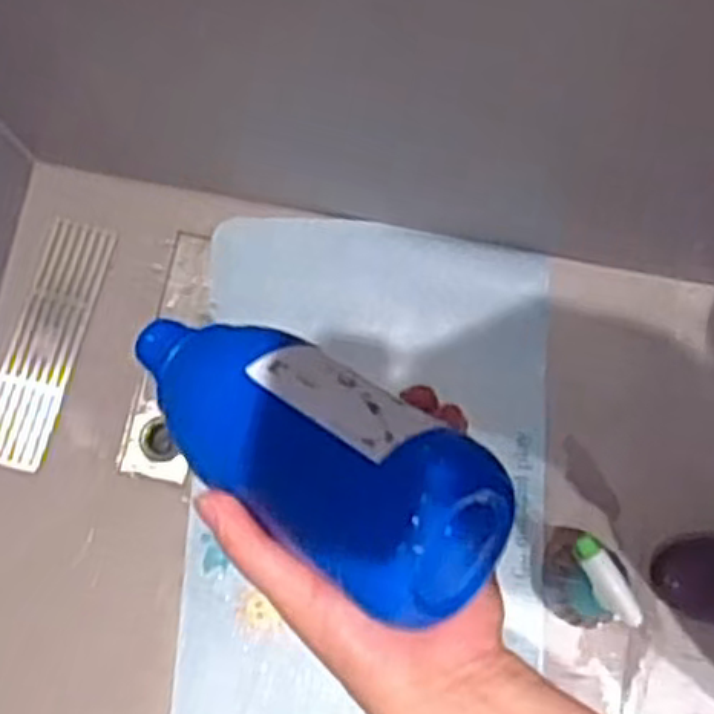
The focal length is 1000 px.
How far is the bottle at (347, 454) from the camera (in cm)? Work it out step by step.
Edges: (152, 321), (485, 584)
True size ~ 17.0 cm
Apparent size = sqrt((485 - 152)**2 + (584 - 321)**2) = 424 px
Depth = focal length * true size / apparent size = 1000 * 17.0 / 424 = 40.1 cm
